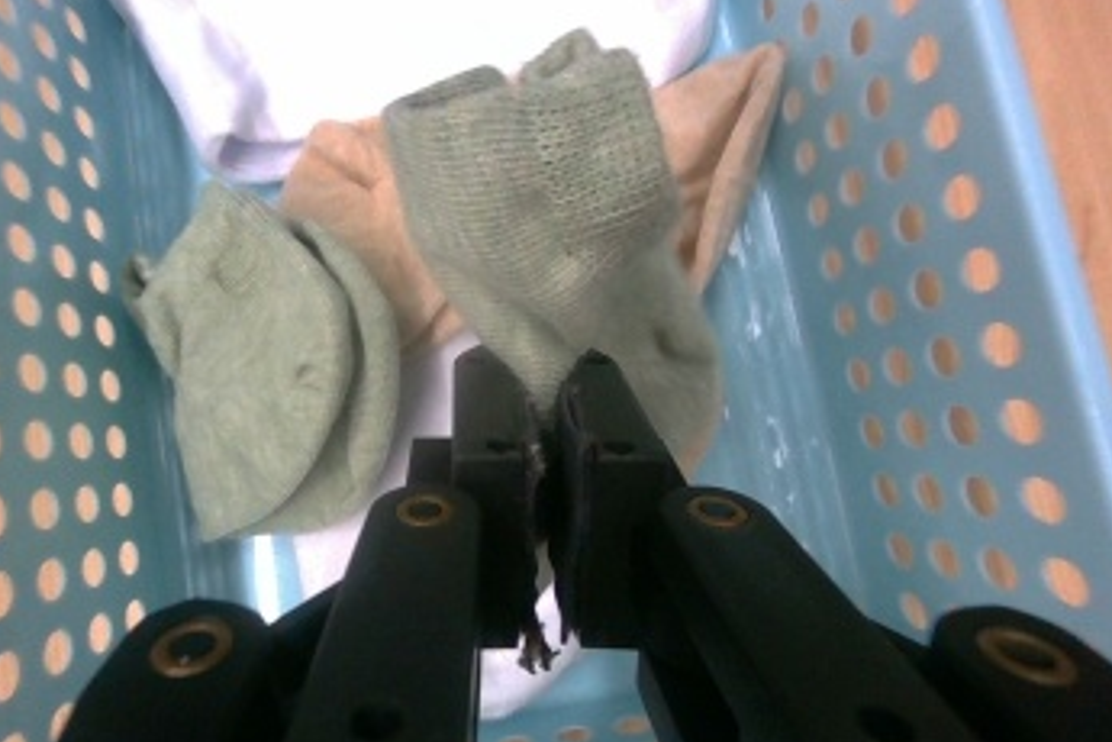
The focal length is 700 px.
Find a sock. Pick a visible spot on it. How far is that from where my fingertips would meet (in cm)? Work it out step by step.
Where the fingertips would meet: at (515, 411), depth: about 11.2 cm
Sock: at (240, 311), depth: about 16.8 cm
Ahead = object depth - fingertip depth = 16.8 - 11.2 = 5.6 cm
Right of the fingertips: about -6.2 cm
Down from the fingertips: about -2.1 cm
Total distance = sqrt(ahead^2 + right^2 + down^2) = sqrt(5.6^2 + (-6.2)^2 + (-2.1)^2) = 8.6 cm
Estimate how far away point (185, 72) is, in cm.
19.8
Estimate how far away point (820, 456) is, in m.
0.198
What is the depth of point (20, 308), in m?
0.154
